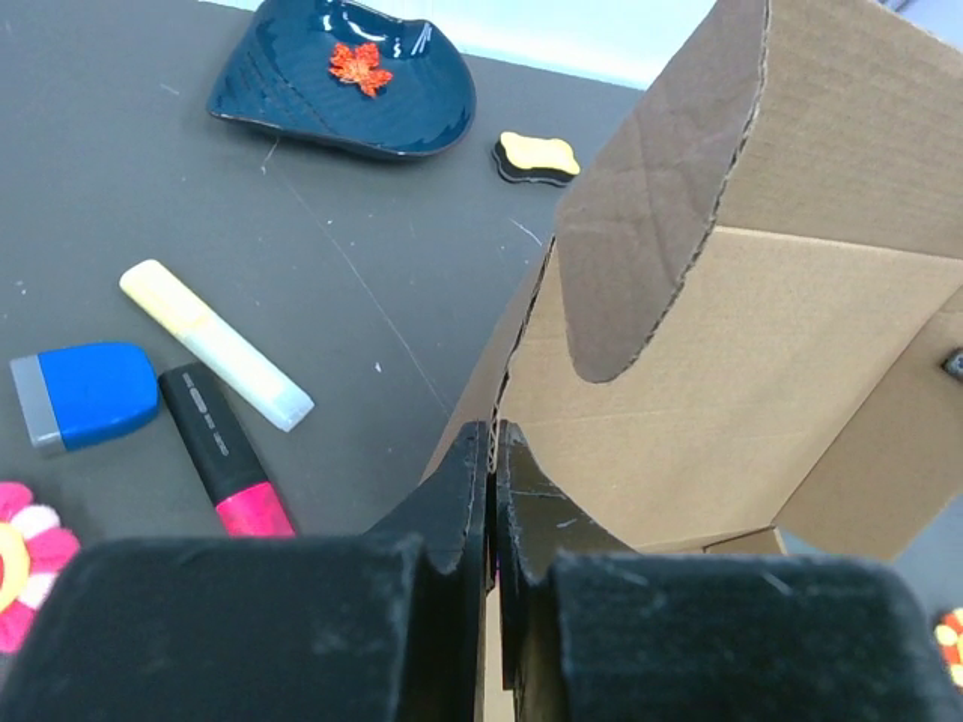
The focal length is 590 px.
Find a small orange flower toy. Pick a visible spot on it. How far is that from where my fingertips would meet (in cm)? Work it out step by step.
Where the fingertips would meet: at (492, 437), depth ≈ 14.9 cm
Small orange flower toy: at (352, 66), depth ≈ 43.8 cm
Forward = object depth - fingertip depth = 43.8 - 14.9 = 28.9 cm
Right of the fingertips ≈ -10.3 cm
Down from the fingertips ≈ -24.0 cm
Distance = √(forward² + right² + down²) = √(28.9² + (-10.3)² + (-24.0)²) = 39.0 cm
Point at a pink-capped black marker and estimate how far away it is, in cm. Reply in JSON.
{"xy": [246, 500], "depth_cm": 27.5}
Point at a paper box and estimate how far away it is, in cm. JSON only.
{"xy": [719, 352], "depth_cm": 23.6}
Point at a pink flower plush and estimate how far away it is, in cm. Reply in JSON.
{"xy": [38, 548], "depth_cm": 23.1}
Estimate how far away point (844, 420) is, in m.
0.331
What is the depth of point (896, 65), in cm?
17.3
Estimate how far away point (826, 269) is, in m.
0.232
